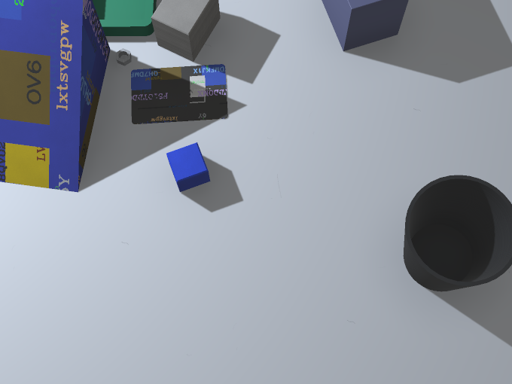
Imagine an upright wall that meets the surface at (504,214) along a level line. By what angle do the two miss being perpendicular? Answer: 81 deg.
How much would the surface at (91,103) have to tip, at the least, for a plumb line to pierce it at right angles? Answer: 90 deg.
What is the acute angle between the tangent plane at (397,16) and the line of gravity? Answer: 0 deg.
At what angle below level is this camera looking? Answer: 72 deg.
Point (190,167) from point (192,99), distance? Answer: 0.080 meters.
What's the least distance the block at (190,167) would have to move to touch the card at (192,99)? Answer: 0.032 meters.
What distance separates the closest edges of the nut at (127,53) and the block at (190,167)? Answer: 0.106 meters.
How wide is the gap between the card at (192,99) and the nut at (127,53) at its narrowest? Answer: 0.008 meters.
